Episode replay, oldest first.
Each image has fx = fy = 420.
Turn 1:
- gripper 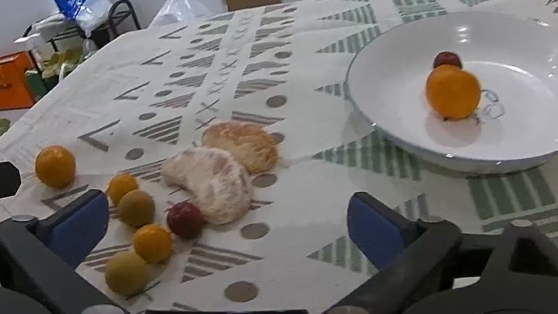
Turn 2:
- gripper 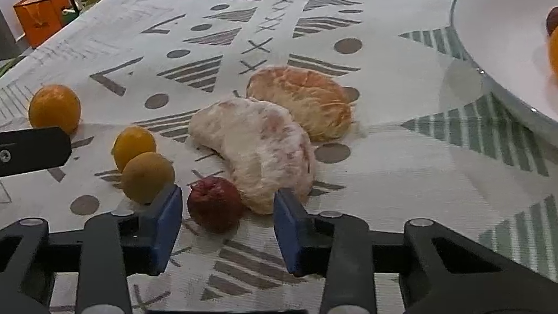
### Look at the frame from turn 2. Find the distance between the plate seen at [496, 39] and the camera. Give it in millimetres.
215 millimetres.

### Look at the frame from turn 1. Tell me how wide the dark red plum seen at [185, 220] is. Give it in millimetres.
27 millimetres.

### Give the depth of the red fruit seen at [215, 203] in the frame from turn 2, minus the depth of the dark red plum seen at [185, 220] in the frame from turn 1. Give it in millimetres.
-84 millimetres.

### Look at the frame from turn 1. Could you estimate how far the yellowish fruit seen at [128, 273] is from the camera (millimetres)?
232 millimetres.

